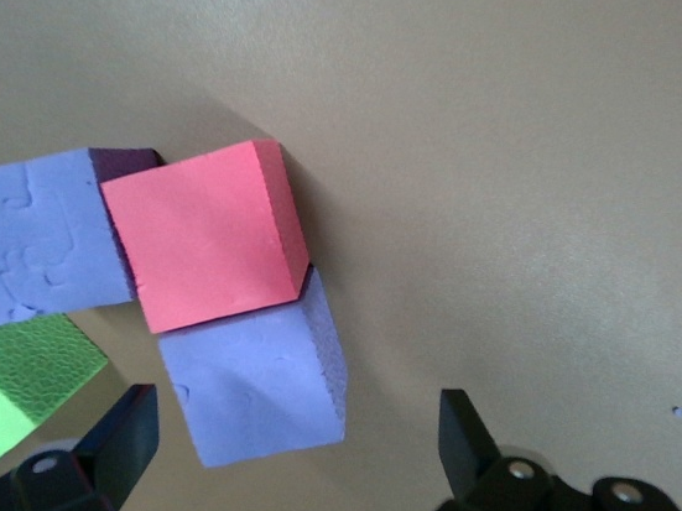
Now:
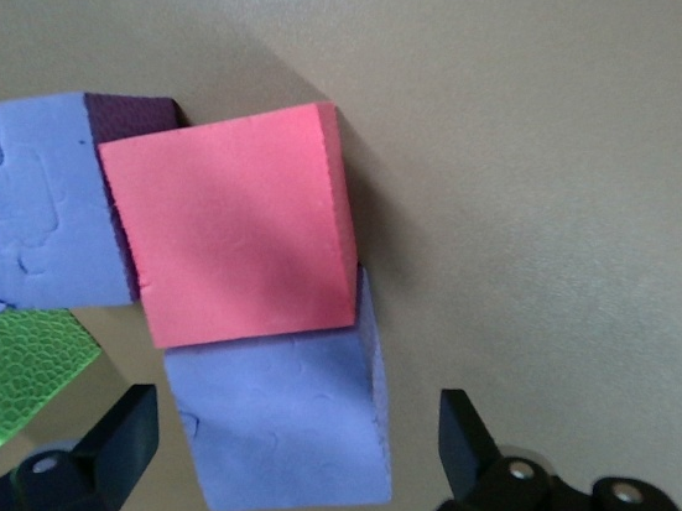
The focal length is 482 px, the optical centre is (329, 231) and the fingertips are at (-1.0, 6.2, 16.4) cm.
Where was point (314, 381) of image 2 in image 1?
[273, 347]
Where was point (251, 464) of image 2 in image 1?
[233, 422]
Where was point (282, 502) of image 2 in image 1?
[260, 452]
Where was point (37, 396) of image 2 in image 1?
[59, 393]
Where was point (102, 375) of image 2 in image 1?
[108, 381]
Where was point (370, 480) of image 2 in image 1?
[325, 423]
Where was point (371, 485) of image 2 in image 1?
[327, 427]
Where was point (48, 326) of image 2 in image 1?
[64, 340]
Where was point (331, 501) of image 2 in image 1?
[297, 446]
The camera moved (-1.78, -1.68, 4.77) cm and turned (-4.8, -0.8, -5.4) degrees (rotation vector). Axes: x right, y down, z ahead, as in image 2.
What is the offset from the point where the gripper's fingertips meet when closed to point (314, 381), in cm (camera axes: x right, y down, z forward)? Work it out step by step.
Match in image 1: (273, 347)
Lens distortion: small
With the camera's turn undone = (273, 347) rotated by (4.8, 0.8, 5.4) degrees = (272, 300)
Parallax in y = 300 - 381 = -81 px
Pixels from centre = 300 - 231 = 69 px
Depth = (focal length * move down - pixels from centre * move ahead) / parallax = (482 * (-1.68) - 69 * 4.77) / (-81) = (-809.76 - 329.13) / (-81) = -1138.89 / (-81) = 14.1 cm
Right of the camera = (x - centre x) * depth / focal length = (314 - 329) * 14.1 / 482 = -0.4 cm
Down from the camera = (y - centre y) * depth / focal length = (381 - 231) * 14.1 / 482 = 4.4 cm
Offset = (right, down, depth) - fingertips = (-0.4, 4.4, 14.1) - (-1.0, 6.2, 16.4) = (0.6, -1.8, -2.3) cm
Would the fingertips close on that exact spot? no
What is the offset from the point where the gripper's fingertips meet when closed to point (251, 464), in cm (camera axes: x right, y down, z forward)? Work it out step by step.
Match in image 1: (233, 422)
Lens distortion: small
With the camera's turn undone = (233, 422) rotated by (4.8, 0.8, 5.4) degrees = (227, 367)
Parallax in y = 367 - 464 = -97 px
Pixels from centre = 367 - 231 = 136 px
Depth = (focal length * move down - pixels from centre * move ahead) / parallax = (482 * (-1.68) - 136 * 4.77) / (-97) = (-809.76 - 648.72) / (-97) = -1458.48 / (-97) = 15.0 cm
Right of the camera = (x - centre x) * depth / focal length = (251 - 329) * 15.0 / 482 = -2.4 cm
Down from the camera = (y - centre y) * depth / focal length = (464 - 231) * 15.0 / 482 = 7.3 cm
Offset = (right, down, depth) - fingertips = (-2.4, 7.3, 15.0) - (-1.0, 6.2, 16.4) = (-1.4, 1.1, -1.4) cm
Would the fingertips close on that exact spot? maybe
